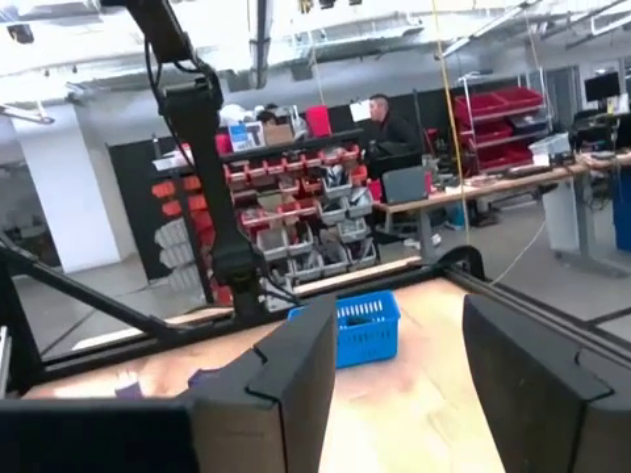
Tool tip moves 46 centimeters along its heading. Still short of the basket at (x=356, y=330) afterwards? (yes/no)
No.
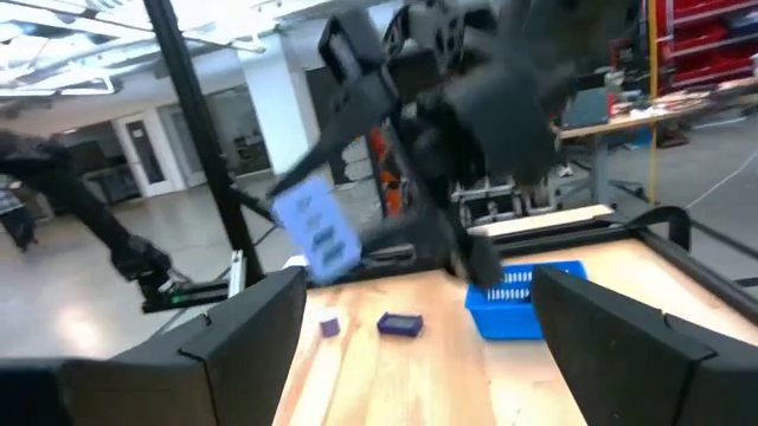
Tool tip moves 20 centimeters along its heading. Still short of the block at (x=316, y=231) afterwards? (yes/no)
No.
